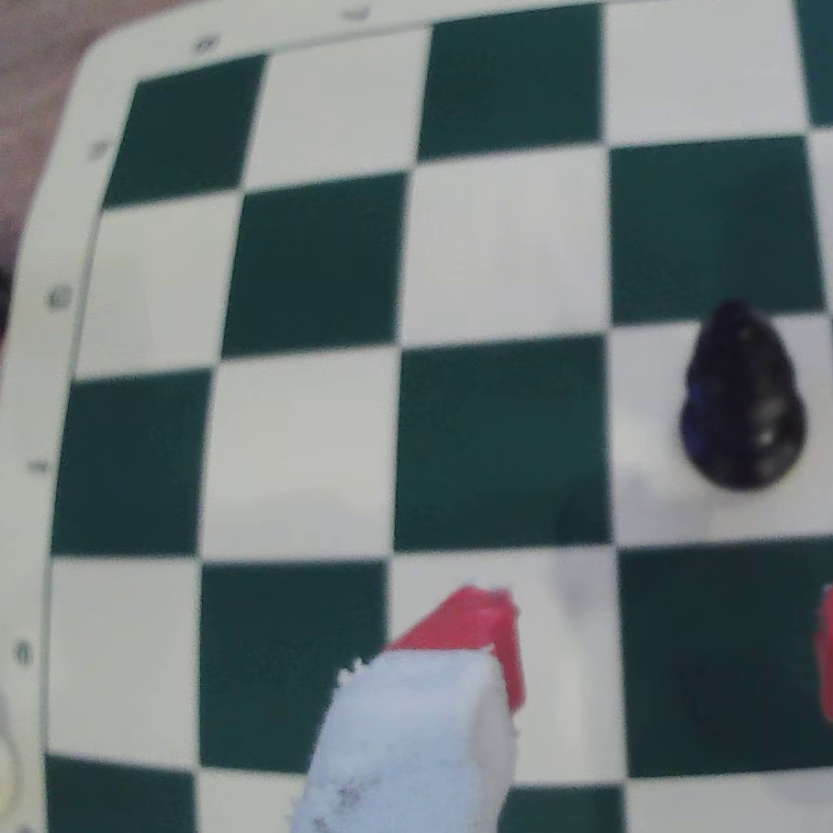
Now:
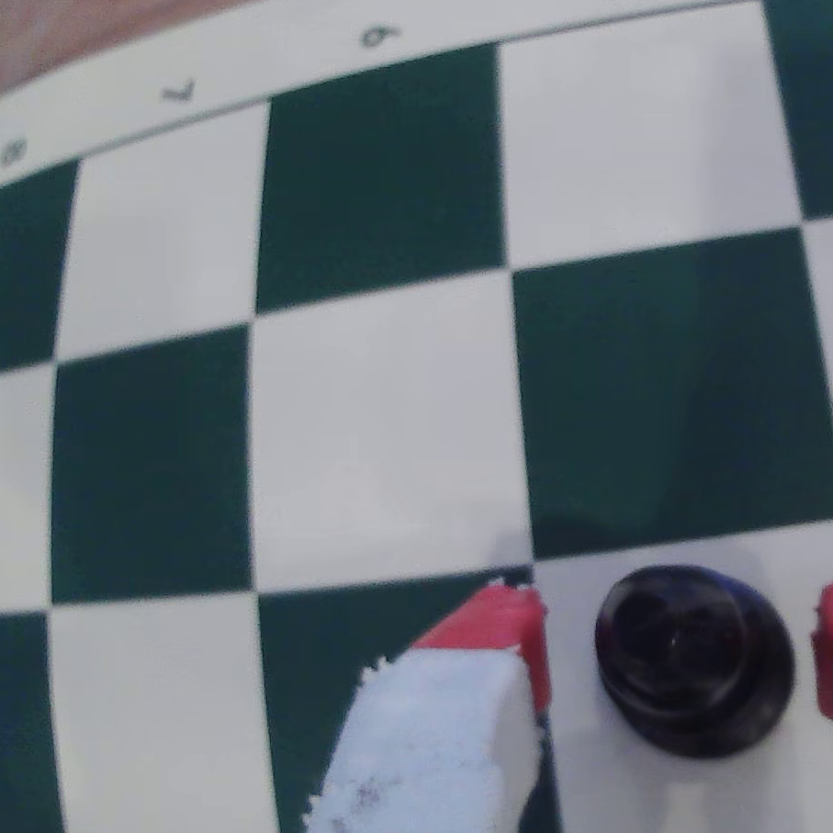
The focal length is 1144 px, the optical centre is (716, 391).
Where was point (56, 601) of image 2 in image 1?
[225, 359]
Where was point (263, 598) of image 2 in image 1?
[405, 352]
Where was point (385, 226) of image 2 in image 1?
[518, 114]
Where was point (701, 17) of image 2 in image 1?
out of view
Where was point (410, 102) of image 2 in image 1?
[539, 36]
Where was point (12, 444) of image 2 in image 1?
[196, 249]
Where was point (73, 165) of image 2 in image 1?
[261, 58]
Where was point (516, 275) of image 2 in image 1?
[611, 151]
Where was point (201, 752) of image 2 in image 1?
[338, 463]
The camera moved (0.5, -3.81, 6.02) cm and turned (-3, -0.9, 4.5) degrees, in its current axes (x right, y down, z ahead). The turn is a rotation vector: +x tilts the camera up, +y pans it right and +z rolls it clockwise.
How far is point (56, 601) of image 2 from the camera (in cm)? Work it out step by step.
Same point in image 1: (225, 359)
Lens distortion: too large to triangulate
Depth by eye ≈ 13.0 cm
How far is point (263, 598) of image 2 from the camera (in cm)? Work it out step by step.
Same point in image 1: (405, 352)
Lens distortion: too large to triangulate
Depth by eye ≈ 12.8 cm
